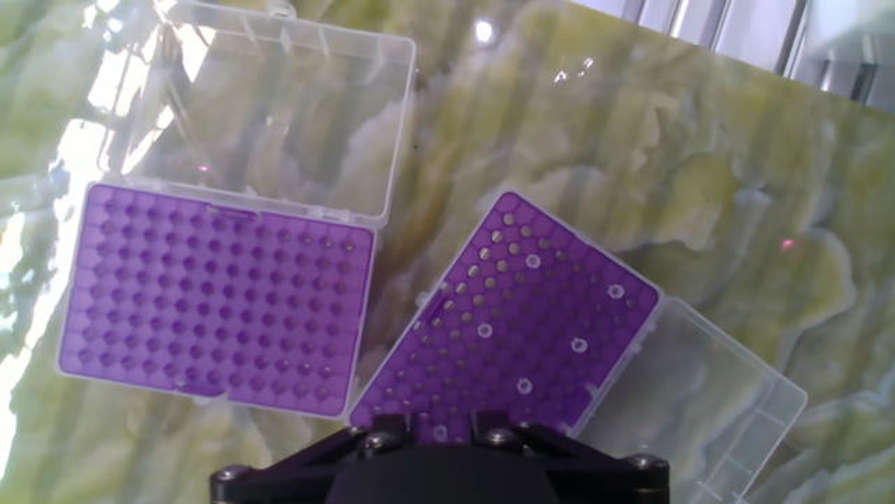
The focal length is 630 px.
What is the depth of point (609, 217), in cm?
30.9
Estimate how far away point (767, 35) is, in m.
0.313
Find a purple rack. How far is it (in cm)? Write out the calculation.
Location: (218, 293)
Edge pixels: (74, 277), (361, 325)
Span in the image = √((361 - 74)² + (325 - 277)²) = 291 px
Actual span ≈ 12.0 cm
Depth = focal length · actual span / span in the image = 630 · 12.0 / 291 = 26.0 cm
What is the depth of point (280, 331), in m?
0.263
